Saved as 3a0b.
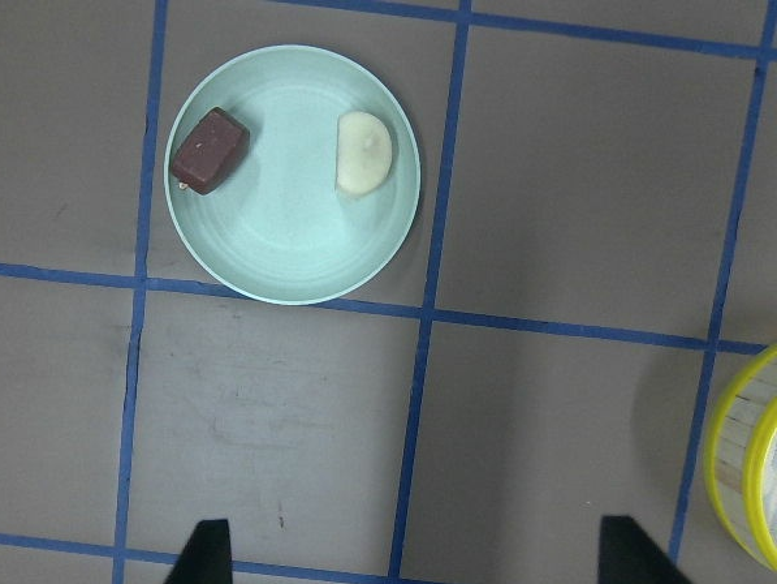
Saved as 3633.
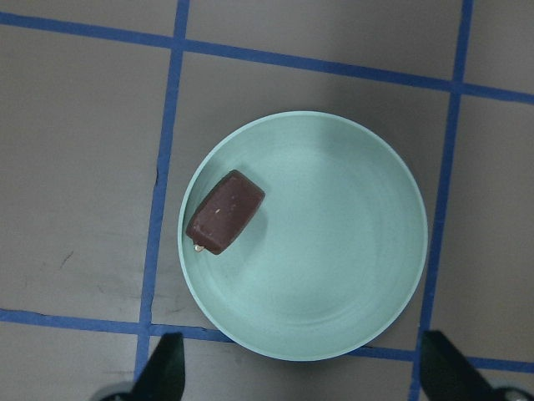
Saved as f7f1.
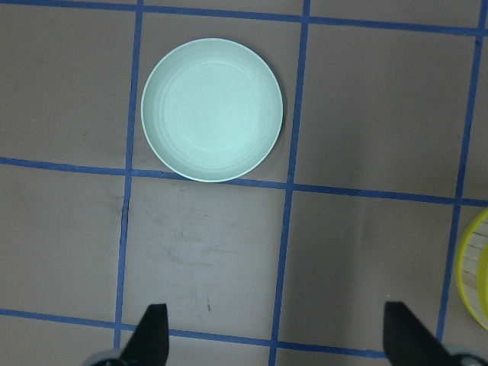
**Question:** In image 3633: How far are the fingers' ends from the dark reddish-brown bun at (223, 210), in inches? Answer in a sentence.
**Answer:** The Euclidean distance from the gripper fingertips to the dark reddish-brown bun at (223, 210) is 5.6 inches.

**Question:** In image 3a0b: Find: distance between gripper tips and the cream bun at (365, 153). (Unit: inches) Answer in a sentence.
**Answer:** The cream bun at (365, 153) lies roughly 13.6 inches from the fingertips.

